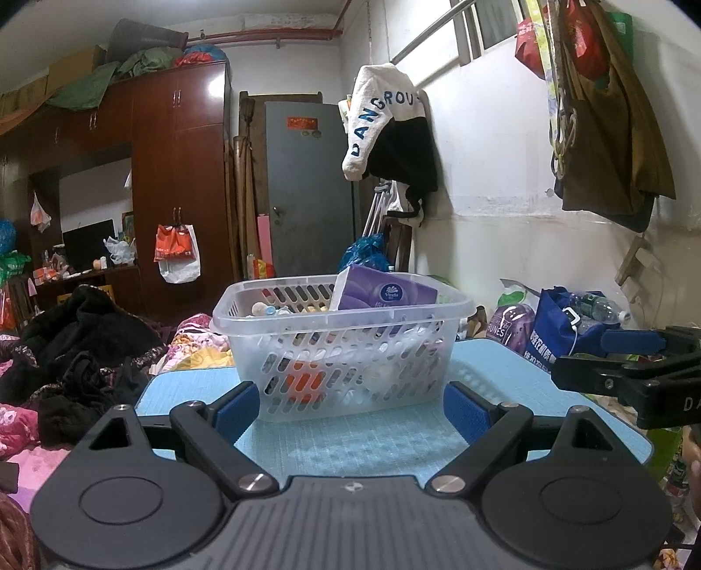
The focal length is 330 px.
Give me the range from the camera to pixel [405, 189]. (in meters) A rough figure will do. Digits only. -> 1.5
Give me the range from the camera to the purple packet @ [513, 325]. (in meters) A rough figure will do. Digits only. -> 1.0
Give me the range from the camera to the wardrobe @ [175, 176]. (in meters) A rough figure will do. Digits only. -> 2.1
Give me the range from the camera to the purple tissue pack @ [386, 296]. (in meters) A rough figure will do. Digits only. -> 0.4
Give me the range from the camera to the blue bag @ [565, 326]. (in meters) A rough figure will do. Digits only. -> 0.7
